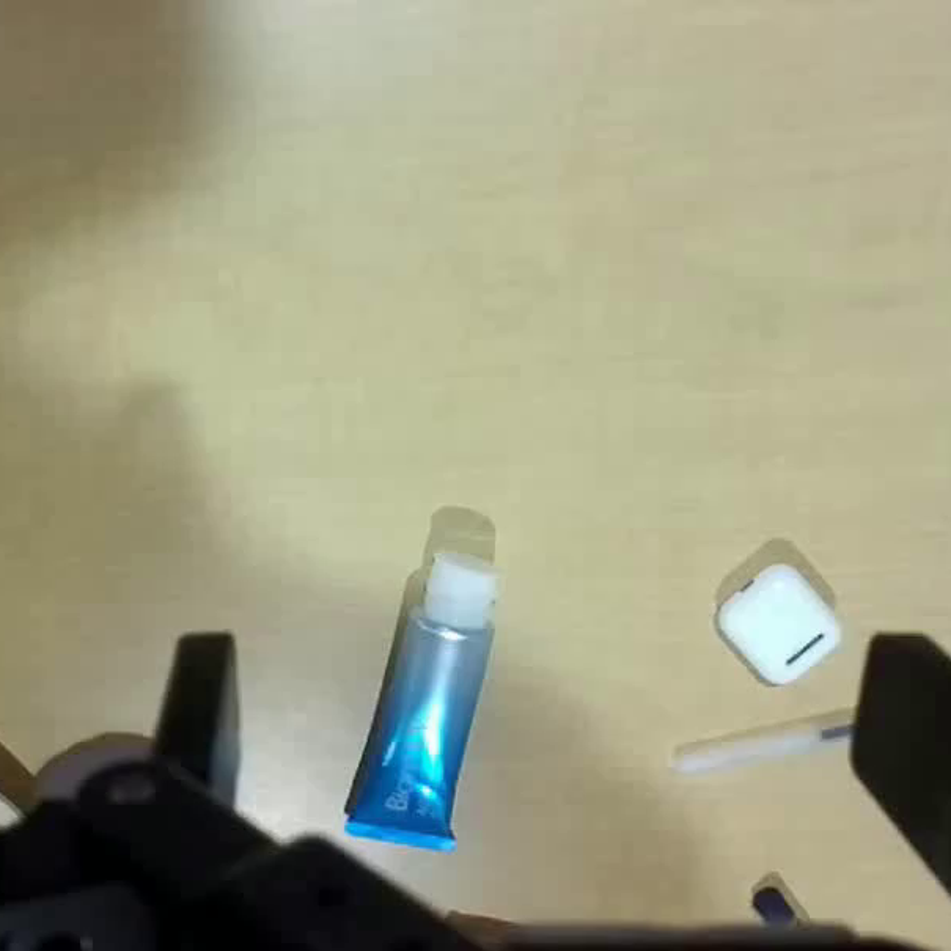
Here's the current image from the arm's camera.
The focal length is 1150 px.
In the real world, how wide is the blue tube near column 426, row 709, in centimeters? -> Roughly 4.2 centimeters
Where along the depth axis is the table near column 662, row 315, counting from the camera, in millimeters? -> Roughly 501 millimeters
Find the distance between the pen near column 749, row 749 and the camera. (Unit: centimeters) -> Roughly 57.1 centimeters
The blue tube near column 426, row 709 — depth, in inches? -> Roughly 20.9 inches
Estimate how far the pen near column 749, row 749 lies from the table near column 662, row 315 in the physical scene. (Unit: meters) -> Roughly 0.220 meters
